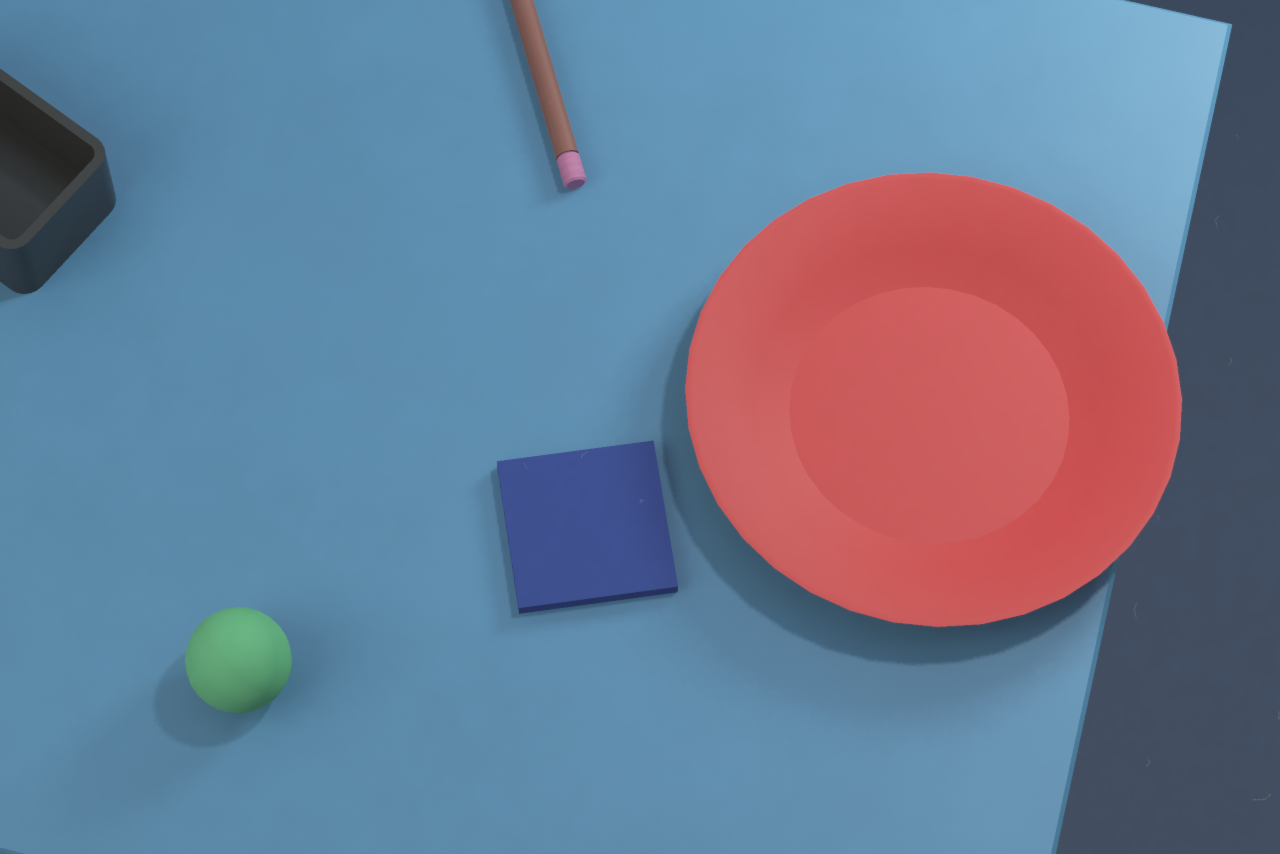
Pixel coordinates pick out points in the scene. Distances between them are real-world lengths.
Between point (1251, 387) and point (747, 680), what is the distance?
36.24 inches

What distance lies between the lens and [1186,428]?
2398 mm

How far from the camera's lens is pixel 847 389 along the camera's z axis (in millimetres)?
1614

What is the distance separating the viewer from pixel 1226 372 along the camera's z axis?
2.414m

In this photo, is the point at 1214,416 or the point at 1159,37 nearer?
the point at 1159,37

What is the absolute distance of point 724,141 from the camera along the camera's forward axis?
166.5cm

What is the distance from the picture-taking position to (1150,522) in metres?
2.372

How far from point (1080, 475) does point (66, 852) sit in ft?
1.462

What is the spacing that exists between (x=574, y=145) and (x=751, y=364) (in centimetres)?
12.9

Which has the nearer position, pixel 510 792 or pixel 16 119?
pixel 510 792

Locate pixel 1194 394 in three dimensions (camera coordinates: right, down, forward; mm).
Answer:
(350, -21, 2408)

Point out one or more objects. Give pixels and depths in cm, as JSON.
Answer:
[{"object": "plate", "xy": [933, 399], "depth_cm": 161.3}, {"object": "tile", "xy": [587, 527], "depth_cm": 158.4}]

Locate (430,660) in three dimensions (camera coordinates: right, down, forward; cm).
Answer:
(-8.6, 9.6, 156.6)

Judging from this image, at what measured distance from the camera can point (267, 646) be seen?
152.6cm

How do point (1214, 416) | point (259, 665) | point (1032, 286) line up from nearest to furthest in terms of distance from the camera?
1. point (259, 665)
2. point (1032, 286)
3. point (1214, 416)

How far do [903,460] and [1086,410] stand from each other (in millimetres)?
81

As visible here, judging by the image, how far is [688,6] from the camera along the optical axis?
5.549 feet

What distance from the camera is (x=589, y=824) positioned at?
1.540 m
